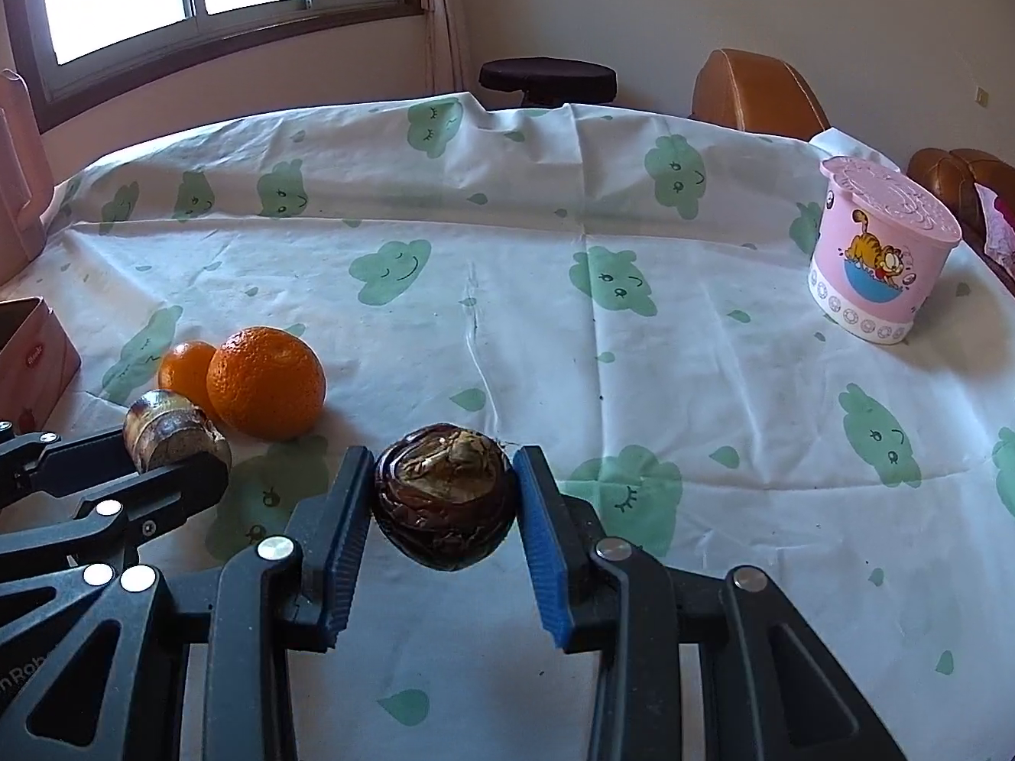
gripper aperture needed for the big round brown fruit at x=444, y=499, in centimetres? Round it.
Answer: Approximately 3 centimeters
